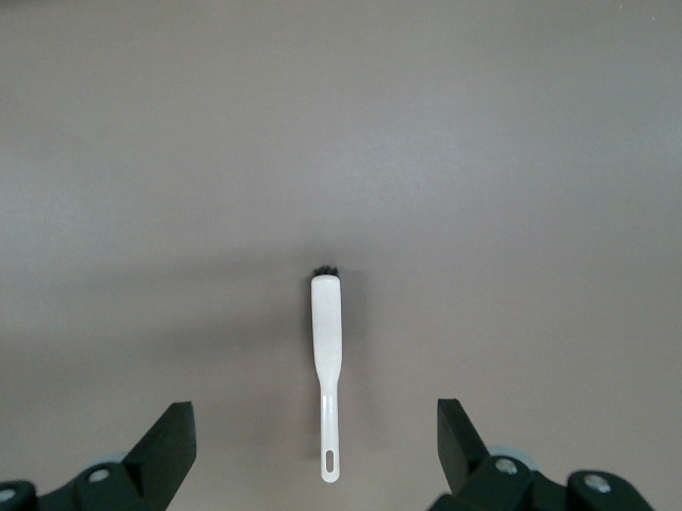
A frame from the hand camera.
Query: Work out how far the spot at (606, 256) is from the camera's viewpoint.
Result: Roughly 59.8 centimetres.
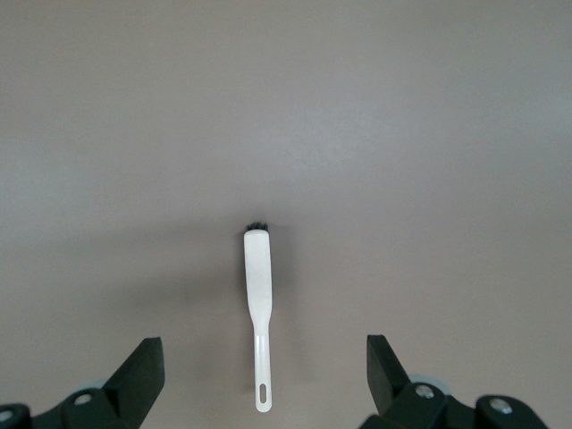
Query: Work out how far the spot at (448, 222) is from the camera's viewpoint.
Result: Roughly 58.6 centimetres.
